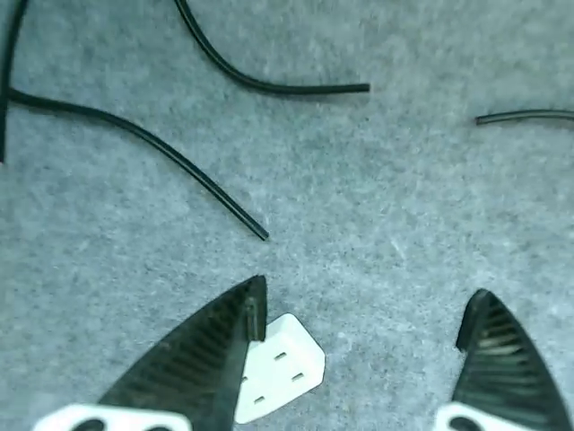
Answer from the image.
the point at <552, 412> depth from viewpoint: 7.7cm.
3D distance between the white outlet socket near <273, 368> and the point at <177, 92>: 12.7cm.
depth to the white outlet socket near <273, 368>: 17.4cm.
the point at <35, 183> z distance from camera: 19.0cm.
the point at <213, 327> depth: 10.2cm.
